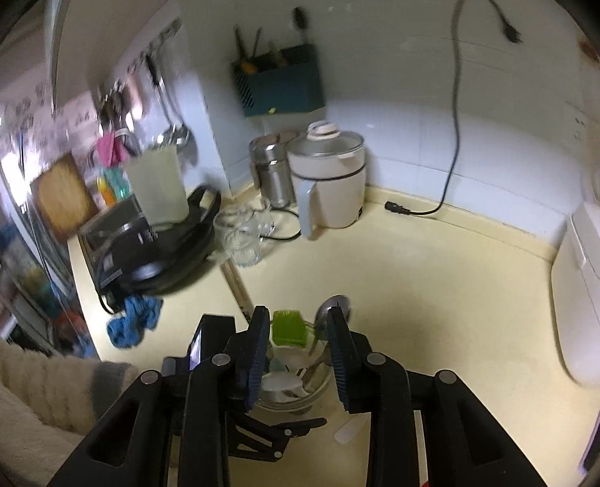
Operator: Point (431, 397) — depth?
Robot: 2.3 inches
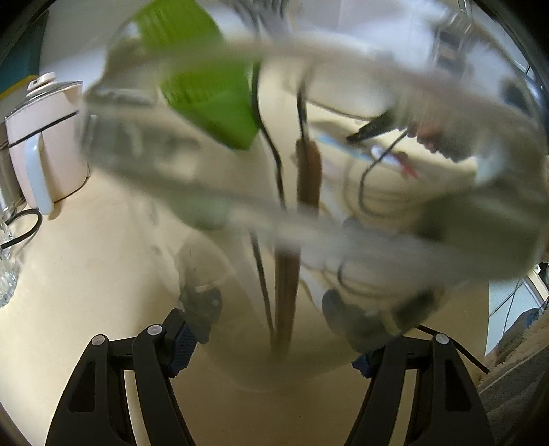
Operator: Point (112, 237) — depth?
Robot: 7.5 inches
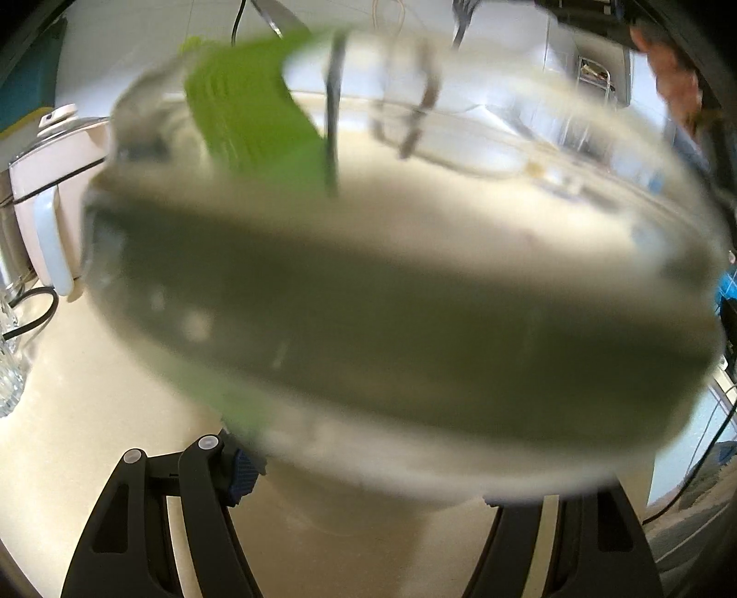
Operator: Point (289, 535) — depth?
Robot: 4.1 inches
